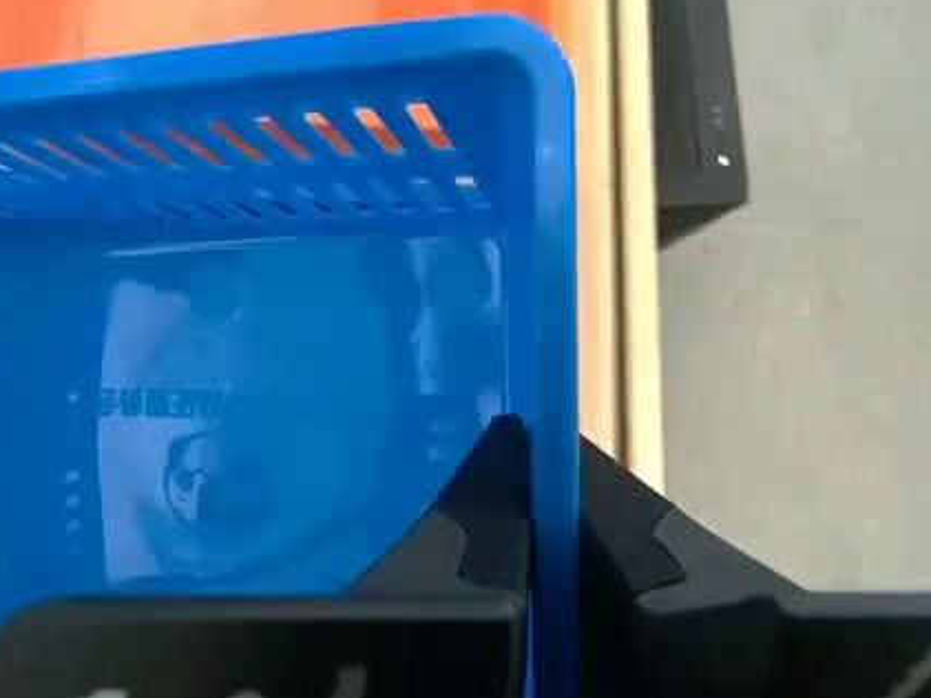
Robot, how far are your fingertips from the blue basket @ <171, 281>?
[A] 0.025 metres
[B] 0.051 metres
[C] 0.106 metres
[C]

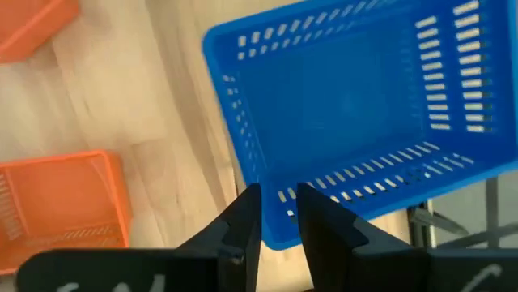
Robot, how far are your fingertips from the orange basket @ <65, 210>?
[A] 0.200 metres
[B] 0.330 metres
[B]

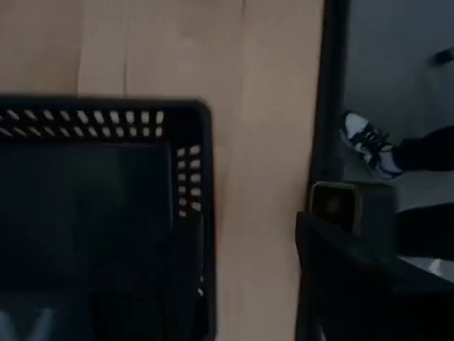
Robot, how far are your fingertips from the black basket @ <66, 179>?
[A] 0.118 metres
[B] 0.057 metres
[A]

